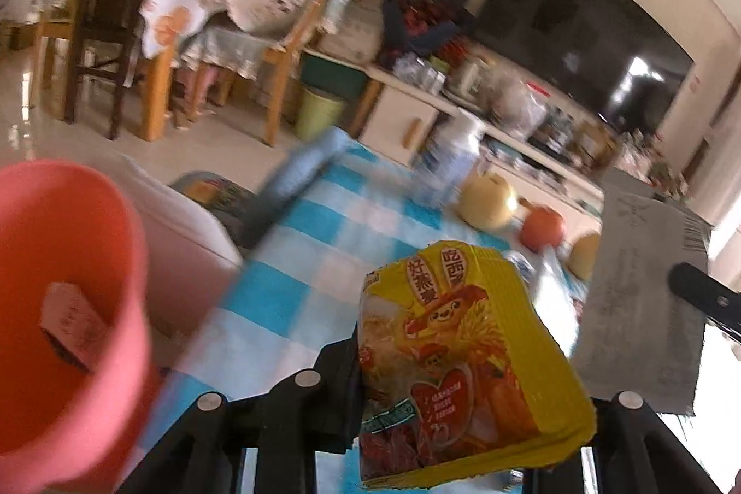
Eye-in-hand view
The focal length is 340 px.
<question>Should I tell someone to clear more table space for the television than for the white bottle seen at [450, 153]?</question>
<answer>yes</answer>
<question>Would the television overhang the gripper more than the white bottle seen at [450, 153] does?</question>
<answer>yes</answer>
<question>Is it true that the white bottle seen at [450, 153] is closer to the camera than the television?</question>
<answer>yes</answer>
<question>Suppose a camera move to centre the television is too small. Which side of centre will the television still be on, left or right?</question>
<answer>right</answer>
<question>Suppose a depth-based mist overlay is applied to the picture. Which of the white bottle seen at [450, 153] or the television would be hidden more by the mist?</question>
<answer>the television</answer>
